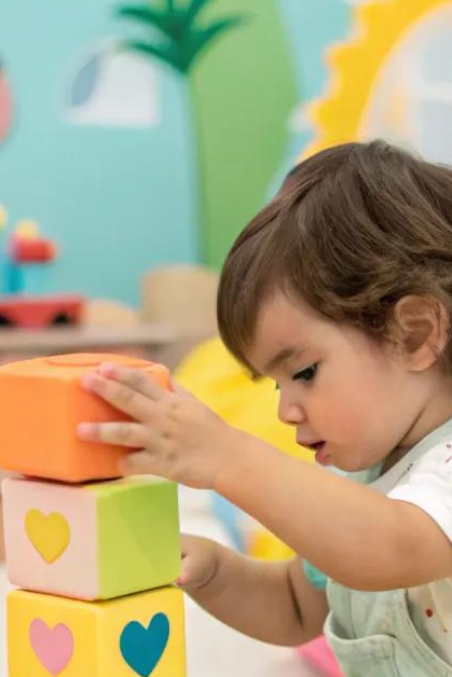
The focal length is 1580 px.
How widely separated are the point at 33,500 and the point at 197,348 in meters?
1.80

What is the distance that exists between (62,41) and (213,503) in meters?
0.91

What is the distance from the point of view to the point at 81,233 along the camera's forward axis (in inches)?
112

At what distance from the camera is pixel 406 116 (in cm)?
305

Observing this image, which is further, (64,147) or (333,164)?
(64,147)

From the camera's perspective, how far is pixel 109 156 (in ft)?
9.39

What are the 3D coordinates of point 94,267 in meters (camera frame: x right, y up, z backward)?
(-0.24, 0.12, -2.87)

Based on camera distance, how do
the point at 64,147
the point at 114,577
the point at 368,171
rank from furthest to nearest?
the point at 64,147 > the point at 368,171 > the point at 114,577

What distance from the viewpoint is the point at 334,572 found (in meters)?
0.85

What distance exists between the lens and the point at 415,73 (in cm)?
332

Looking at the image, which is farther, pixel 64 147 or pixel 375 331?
pixel 64 147

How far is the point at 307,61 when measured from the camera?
3098mm

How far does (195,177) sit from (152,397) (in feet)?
7.13

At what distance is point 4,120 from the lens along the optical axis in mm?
2731

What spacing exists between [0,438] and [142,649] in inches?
5.3

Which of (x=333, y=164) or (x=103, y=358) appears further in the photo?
(x=333, y=164)

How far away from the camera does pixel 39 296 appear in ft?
8.21

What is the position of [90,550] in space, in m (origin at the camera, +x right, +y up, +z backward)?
(-0.07, -0.11, -0.80)

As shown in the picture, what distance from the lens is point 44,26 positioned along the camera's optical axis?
2.78 m

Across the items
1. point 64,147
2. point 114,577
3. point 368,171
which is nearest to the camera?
point 114,577

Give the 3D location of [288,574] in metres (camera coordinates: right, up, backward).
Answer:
(0.04, -0.17, -1.11)

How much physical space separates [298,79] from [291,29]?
0.09 m

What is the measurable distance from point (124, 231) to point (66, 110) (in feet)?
0.78
